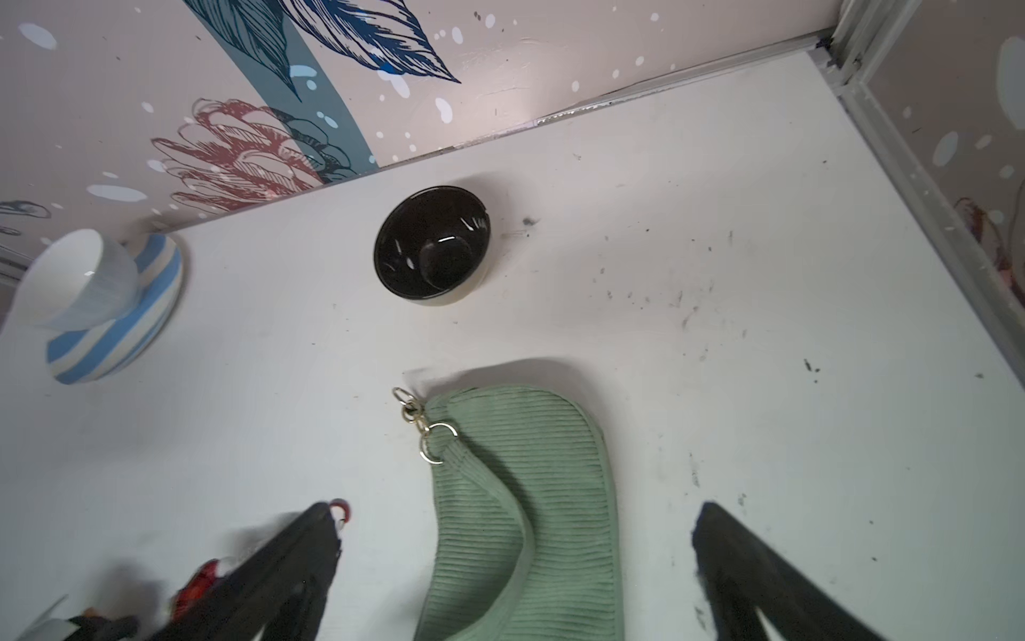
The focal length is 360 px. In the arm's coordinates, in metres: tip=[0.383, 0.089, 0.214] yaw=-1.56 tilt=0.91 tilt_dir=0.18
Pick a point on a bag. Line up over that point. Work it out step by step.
Bag: pixel (533, 499)
Spot straight below the gripper: (571, 504)
Gap right in the image ≈ -0.030 m
Gap up in the image ≈ 0.002 m
Image right, in the arm's axes = (cos(yaw), sin(yaw)) = (cos(-1.56), sin(-1.56)) = (0.011, -1.000)
Image up, in the arm's axes = (-sin(yaw), cos(yaw)) = (1.000, 0.011)
Move = gap right * image right + gap up * image up = -0.030 * (0.011, -1.000) + 0.002 * (1.000, 0.011) = (0.002, 0.030) m
Target = tip + move = (0.383, 0.089) + (0.002, 0.030) = (0.385, 0.119) m
Distance to move = sqrt(0.002^2 + 0.030^2) = 0.030 m
Lined up before moving (within 0.02 m)? 0.030 >= 0.02, so no
